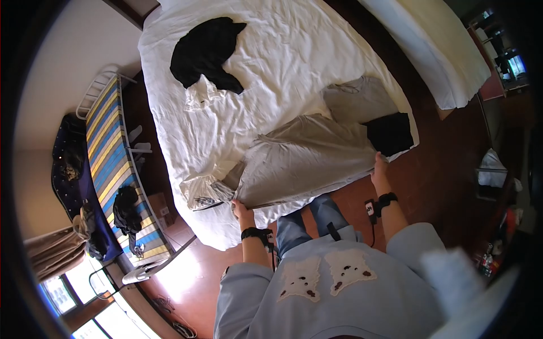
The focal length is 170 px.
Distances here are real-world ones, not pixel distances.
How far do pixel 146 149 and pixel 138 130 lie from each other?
0.271 metres

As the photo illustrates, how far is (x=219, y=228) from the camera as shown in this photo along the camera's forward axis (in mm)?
686

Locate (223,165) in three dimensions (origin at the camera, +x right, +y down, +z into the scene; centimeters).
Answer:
(-21.2, -0.2, 67.5)

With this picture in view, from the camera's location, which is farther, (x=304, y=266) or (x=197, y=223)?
(x=197, y=223)

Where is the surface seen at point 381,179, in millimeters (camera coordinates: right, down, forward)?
(290, 36, 421)

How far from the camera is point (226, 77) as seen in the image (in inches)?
27.45

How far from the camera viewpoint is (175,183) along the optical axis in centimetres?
72.5

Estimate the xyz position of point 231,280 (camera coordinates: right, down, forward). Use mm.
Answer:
(-93, 233, 289)

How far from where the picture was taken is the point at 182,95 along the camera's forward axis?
2.337ft

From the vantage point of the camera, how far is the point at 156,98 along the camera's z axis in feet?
2.381

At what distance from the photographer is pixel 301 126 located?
22.87 inches

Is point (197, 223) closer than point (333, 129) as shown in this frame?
No

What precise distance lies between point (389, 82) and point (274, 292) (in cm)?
91.4

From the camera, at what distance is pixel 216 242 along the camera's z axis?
28.14 inches

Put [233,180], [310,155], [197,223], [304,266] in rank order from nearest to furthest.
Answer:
[304,266], [310,155], [233,180], [197,223]

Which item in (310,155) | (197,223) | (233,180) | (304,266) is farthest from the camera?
(197,223)

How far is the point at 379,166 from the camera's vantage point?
461 millimetres

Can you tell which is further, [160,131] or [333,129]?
[160,131]

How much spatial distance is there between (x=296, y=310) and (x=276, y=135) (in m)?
0.517

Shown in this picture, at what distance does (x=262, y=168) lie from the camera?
0.584m

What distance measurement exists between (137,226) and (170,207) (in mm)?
428

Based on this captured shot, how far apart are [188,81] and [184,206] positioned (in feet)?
1.985

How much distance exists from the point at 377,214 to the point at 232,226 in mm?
557
